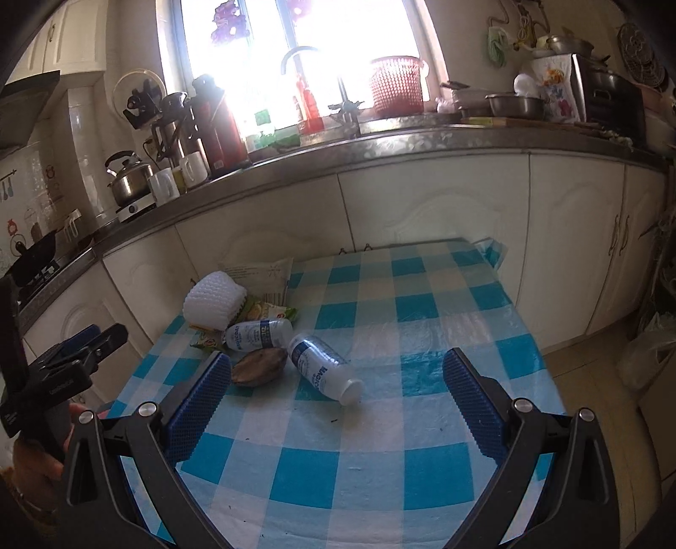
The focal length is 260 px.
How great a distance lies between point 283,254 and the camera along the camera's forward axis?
1.814 feet

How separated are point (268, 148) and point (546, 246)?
974 mm

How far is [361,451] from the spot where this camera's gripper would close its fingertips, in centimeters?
12.8

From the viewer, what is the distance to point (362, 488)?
158mm

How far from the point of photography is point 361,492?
0.509 feet

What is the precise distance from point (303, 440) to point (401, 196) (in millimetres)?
429

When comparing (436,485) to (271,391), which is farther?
(271,391)

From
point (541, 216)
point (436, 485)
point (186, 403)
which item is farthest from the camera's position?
point (541, 216)

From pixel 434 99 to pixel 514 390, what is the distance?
106.9cm

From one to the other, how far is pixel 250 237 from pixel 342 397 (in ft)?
1.373

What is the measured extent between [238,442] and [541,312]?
78.6 cm

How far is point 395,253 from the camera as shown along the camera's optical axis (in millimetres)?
484

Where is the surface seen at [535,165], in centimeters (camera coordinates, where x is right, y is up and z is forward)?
(40.6, 23.7, 38.9)

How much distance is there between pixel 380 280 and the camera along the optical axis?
0.420 metres

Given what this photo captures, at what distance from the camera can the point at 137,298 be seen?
26.51 inches

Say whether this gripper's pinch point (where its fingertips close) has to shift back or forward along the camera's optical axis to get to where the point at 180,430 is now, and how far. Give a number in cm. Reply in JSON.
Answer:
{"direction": "back", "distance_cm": 6.7}

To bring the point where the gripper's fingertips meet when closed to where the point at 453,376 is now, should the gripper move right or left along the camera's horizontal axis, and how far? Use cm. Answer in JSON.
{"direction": "right", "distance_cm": 4.8}

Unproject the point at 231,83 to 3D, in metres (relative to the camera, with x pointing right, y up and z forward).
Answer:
(-0.490, 0.888, 0.852)

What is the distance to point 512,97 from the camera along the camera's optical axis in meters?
0.421

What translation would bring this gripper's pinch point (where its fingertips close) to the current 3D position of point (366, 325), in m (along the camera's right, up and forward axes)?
(0.033, -0.023, 0.206)

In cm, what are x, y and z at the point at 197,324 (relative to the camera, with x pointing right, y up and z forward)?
(-19.6, -6.1, 31.6)

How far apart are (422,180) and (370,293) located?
23.7cm

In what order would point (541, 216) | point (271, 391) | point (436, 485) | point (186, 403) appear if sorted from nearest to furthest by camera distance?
point (186, 403) → point (436, 485) → point (271, 391) → point (541, 216)

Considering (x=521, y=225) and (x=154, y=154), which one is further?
(x=154, y=154)

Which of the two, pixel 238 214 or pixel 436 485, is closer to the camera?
pixel 436 485

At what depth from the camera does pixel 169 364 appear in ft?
1.103

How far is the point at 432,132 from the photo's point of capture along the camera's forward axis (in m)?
0.377
